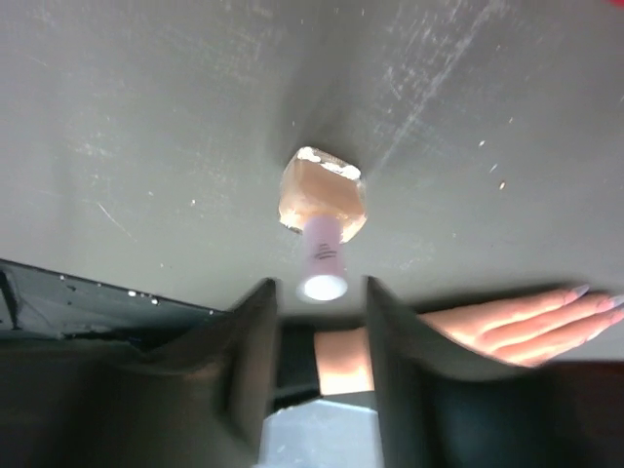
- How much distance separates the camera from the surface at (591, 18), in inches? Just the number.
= 5.0
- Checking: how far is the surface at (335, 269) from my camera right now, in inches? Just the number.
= 5.3
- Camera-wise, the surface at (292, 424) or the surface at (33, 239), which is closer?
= surface at (33, 239)
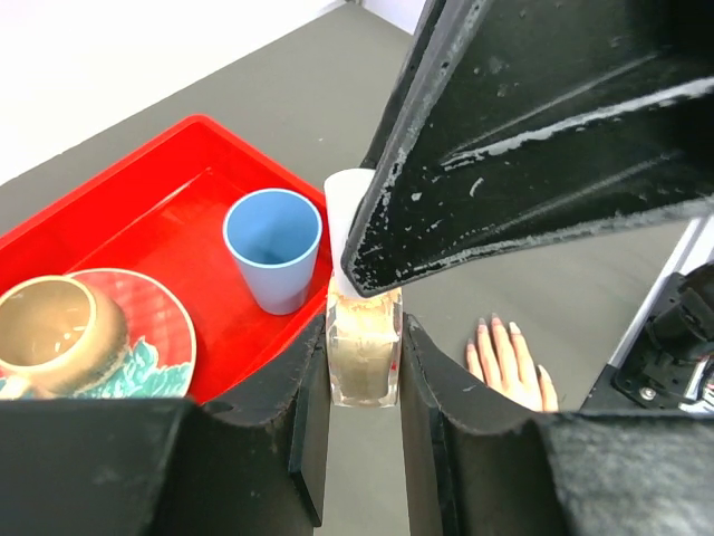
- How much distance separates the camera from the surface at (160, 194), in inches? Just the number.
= 21.4
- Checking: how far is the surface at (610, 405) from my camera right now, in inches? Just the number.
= 18.5
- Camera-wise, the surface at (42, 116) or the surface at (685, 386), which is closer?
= surface at (685, 386)
